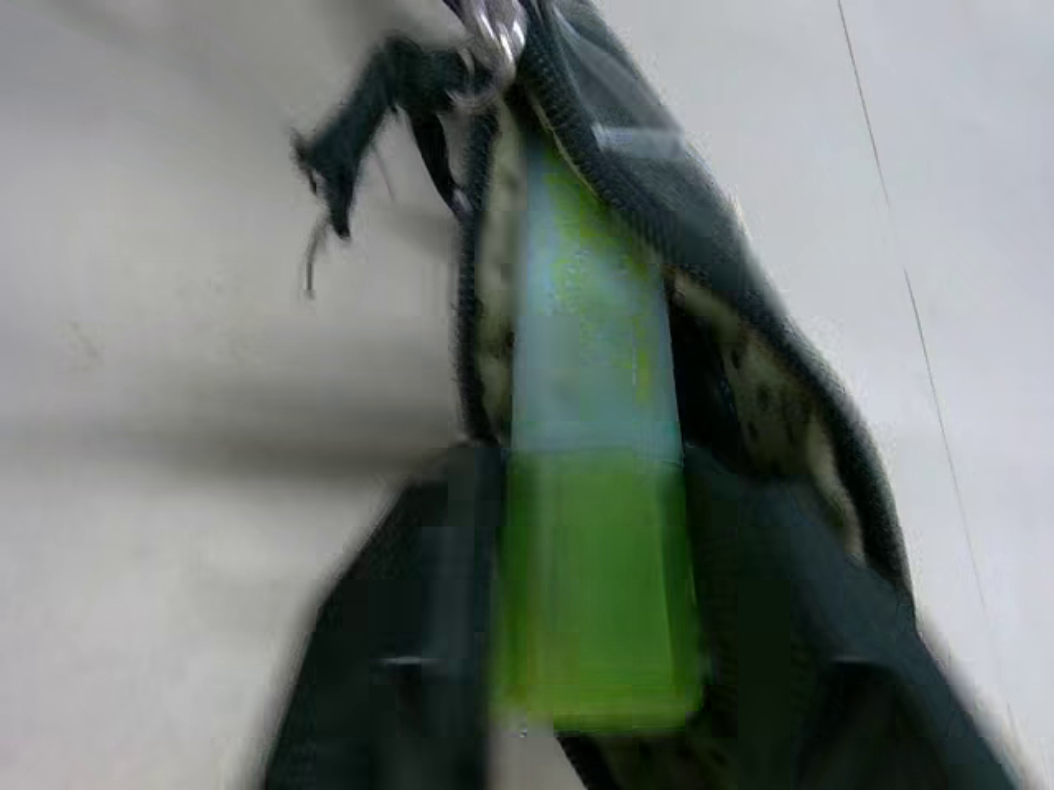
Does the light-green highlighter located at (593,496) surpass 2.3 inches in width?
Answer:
Nope.
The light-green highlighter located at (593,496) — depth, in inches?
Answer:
Approximately 3.5 inches.
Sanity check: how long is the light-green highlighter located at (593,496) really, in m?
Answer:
Approximately 0.075 metres.
